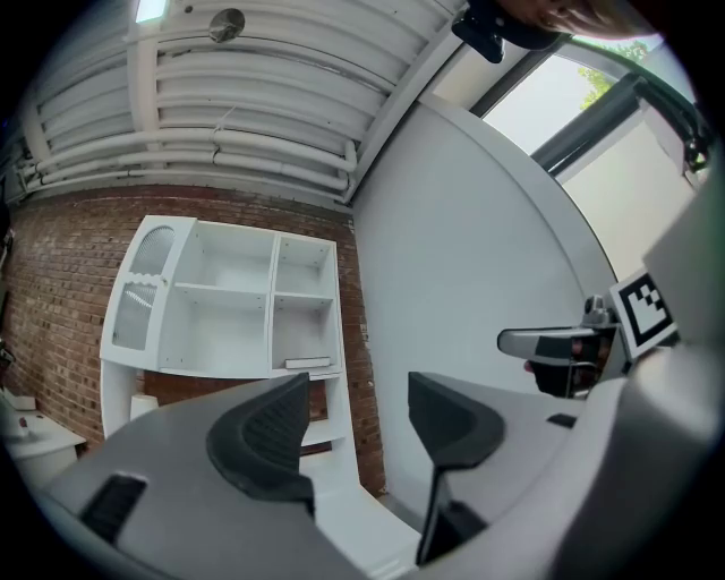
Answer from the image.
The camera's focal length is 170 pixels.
<question>What's the distance from my viewpoint to the book at (309, 361)?
A) 85.1 cm B) 58.9 cm</question>
<answer>B) 58.9 cm</answer>
<question>Quick one: depth of point (325, 322)?
A) 54.9 cm B) 83.7 cm</question>
<answer>B) 83.7 cm</answer>
<question>Depth estimate for point (227, 171), please.
A) 145.3 cm B) 91.3 cm C) 231.2 cm</question>
<answer>B) 91.3 cm</answer>
<question>Quick one: how much further out is point (351, 290) than point (470, 233)?
A) 63.7 cm B) 43.5 cm</question>
<answer>A) 63.7 cm</answer>
<question>need distance point (351, 290) to the book at (309, 361)
A) 143.4 cm B) 68.2 cm</question>
<answer>B) 68.2 cm</answer>
<question>which is deeper point (403, 201) or point (341, 282)
A) point (341, 282) B) point (403, 201)</question>
<answer>A) point (341, 282)</answer>
<question>I want to know how far point (407, 245) is from the camera.
A) 164.5 cm B) 88.3 cm C) 306.6 cm</question>
<answer>B) 88.3 cm</answer>
